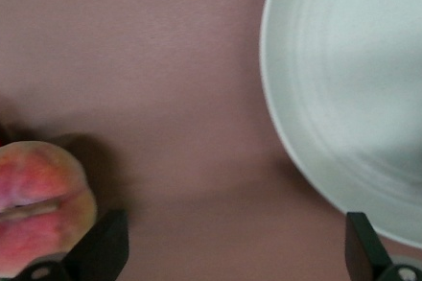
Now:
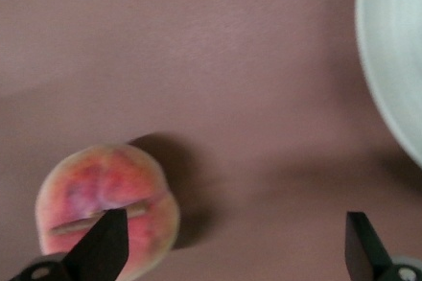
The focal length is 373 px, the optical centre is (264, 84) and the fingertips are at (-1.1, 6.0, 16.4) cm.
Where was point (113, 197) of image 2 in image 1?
[27, 194]
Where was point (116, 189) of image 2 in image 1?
[30, 186]
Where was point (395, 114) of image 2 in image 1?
[290, 134]
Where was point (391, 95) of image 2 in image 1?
[289, 117]
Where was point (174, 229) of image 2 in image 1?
[87, 225]
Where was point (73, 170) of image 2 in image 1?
out of view
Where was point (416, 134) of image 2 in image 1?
[310, 153]
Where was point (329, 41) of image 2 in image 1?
[244, 61]
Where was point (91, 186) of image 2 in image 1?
[5, 183]
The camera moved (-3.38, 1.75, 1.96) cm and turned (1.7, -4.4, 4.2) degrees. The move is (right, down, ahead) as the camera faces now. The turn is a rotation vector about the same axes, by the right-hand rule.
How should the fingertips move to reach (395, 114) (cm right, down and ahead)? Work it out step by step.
Match in image 1: (290, 134)
Lens distortion: small
Without the rotation = (290, 134) rotated by (-1.7, 4.4, -4.2) degrees = (323, 143)
Disparity in x = 323 - 395 = -72 px
Pixels from centre = 323 - 264 = 59 px
Depth = (focal length * move right - pixels from centre * move ahead) / disparity = (373 * (-3.38) - 59 * 1.96) / (-72) = (-1260.74 - 115.64) / (-72) = -1376.38 / (-72) = 19.1 cm
Right of the camera = (x - centre x) * depth / focal length = (395 - 264) * 19.1 / 373 = 6.7 cm
Down from the camera = (y - centre y) * depth / focal length = (114 - 84) * 19.1 / 373 = 1.5 cm
Offset = (right, down, depth) - fingertips = (6.7, 1.5, 19.1) - (-1.1, 6.0, 16.4) = (7.8, -4.5, 2.7) cm
Between the fingers? no
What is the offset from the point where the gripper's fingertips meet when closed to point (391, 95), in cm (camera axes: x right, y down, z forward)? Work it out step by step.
Match in image 1: (289, 117)
Lens distortion: small
Without the rotation = (289, 117) rotated by (-1.7, 4.4, -4.2) degrees = (321, 126)
Disparity in x = 321 - 391 = -70 px
Pixels from centre = 321 - 264 = 57 px
Depth = (focal length * move right - pixels from centre * move ahead) / disparity = (373 * (-3.38) - 57 * 1.96) / (-70) = (-1260.74 - 111.72) / (-70) = -1372.46 / (-70) = 19.6 cm
Right of the camera = (x - centre x) * depth / focal length = (391 - 264) * 19.6 / 373 = 6.7 cm
Down from the camera = (y - centre y) * depth / focal length = (95 - 84) * 19.6 / 373 = 0.6 cm
Offset = (right, down, depth) - fingertips = (6.7, 0.6, 19.6) - (-1.1, 6.0, 16.4) = (7.8, -5.4, 3.2) cm
Between the fingers? no
